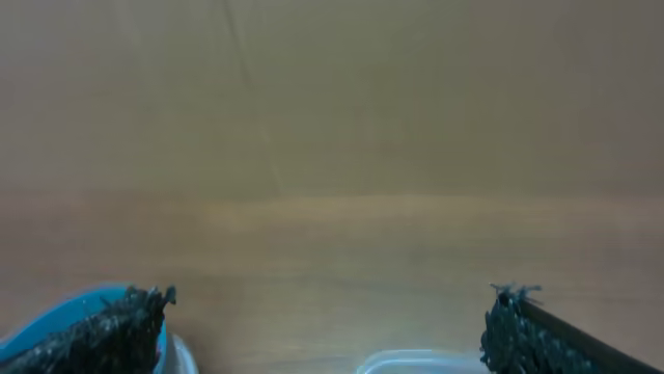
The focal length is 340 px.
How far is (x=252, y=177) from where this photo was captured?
55.6 cm

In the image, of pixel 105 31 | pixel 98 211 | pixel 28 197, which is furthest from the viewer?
pixel 28 197

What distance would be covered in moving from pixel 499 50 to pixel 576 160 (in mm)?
203

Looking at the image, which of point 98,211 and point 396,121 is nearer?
point 396,121

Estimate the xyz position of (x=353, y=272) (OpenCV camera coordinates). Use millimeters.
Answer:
(31, 111, 427)

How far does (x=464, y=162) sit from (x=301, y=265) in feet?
0.89

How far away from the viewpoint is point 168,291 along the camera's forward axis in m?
0.44

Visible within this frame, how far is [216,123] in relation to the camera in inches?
19.55

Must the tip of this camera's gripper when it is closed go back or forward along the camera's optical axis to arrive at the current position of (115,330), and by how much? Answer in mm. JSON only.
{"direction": "back", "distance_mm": 21}

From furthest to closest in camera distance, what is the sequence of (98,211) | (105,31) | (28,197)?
(28,197) > (98,211) > (105,31)

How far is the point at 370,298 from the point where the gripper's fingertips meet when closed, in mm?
321

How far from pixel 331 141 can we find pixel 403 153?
105 millimetres

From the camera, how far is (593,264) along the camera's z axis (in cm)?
38.9

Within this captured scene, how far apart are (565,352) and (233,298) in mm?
407

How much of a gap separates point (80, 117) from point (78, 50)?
0.12 meters

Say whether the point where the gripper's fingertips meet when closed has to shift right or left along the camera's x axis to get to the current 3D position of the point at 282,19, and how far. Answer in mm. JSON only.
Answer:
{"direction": "left", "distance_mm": 54}

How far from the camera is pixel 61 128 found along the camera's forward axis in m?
0.54

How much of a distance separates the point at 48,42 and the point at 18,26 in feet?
0.12

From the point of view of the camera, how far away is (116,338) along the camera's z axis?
0.243ft

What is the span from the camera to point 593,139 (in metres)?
0.44

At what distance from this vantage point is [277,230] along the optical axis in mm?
499

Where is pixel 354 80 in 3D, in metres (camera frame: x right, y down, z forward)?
(0.032, -0.133, 0.429)

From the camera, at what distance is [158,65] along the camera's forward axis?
1.471ft

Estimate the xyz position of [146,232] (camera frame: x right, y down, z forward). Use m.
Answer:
(-0.291, 0.075, 0.535)

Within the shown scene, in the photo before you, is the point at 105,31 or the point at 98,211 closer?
the point at 105,31

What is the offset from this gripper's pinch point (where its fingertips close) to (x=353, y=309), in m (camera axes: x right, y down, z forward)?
(0.028, 0.109, 0.294)
